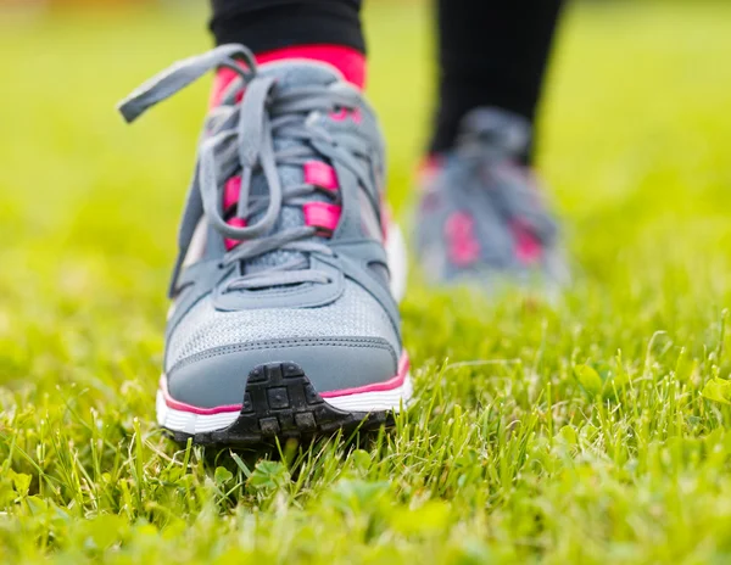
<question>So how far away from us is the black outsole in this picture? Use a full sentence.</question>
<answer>The black outsole is at a depth of 48.8 centimetres.</answer>
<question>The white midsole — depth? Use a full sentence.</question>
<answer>From the viewpoint of this photo, the white midsole is 50.5 centimetres away.</answer>
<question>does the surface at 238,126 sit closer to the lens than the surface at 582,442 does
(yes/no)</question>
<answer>No</answer>
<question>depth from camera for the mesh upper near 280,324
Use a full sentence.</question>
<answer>Looking through the camera, the mesh upper near 280,324 is about 51.8 centimetres away.</answer>
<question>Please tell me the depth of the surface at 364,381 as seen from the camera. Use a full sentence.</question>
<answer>From the lens, the surface at 364,381 is about 51.4 centimetres away.</answer>
